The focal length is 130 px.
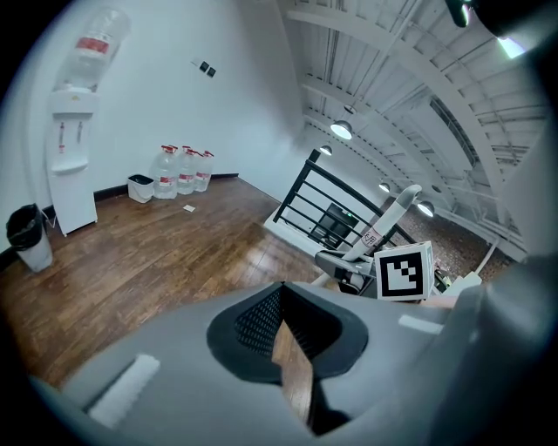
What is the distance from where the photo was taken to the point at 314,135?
5.285 m

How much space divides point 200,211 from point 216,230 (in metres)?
0.319

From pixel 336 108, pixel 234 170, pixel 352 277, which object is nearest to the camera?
pixel 352 277

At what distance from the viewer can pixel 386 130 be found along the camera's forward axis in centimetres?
214.0

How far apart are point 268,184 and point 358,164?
13.692ft

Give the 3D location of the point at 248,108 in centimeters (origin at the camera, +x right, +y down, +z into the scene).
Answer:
(-49.7, -179.4, 174.2)

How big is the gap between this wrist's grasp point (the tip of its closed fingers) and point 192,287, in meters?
0.845

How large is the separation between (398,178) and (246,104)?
17.644 ft

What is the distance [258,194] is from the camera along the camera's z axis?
103.25 inches

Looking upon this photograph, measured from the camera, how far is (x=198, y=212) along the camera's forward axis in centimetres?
123.2

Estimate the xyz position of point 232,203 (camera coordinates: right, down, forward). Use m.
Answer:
(-0.660, -0.213, 1.779)

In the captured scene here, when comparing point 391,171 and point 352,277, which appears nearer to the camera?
point 352,277

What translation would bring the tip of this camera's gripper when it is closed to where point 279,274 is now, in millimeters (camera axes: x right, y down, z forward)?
(-9, 455, 1022)

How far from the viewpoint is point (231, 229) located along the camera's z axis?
51.74 inches

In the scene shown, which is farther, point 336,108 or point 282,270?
point 336,108

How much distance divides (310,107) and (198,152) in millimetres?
4468

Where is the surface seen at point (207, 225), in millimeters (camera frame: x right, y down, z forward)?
(-689, 64, 1177)

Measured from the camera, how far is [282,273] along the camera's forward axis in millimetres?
1159

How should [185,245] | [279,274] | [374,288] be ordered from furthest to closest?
[279,274] > [185,245] > [374,288]

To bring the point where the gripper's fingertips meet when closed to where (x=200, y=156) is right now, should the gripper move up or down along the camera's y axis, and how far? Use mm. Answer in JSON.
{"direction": "up", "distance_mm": 798}

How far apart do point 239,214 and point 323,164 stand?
518.1cm

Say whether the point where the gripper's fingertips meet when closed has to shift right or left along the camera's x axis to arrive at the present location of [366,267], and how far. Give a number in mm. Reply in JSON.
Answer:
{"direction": "right", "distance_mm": 124}

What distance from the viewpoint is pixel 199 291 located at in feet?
2.171

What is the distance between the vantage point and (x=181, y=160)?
44.65 inches

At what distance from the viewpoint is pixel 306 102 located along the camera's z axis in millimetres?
3414

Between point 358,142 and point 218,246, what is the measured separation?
17.169 feet
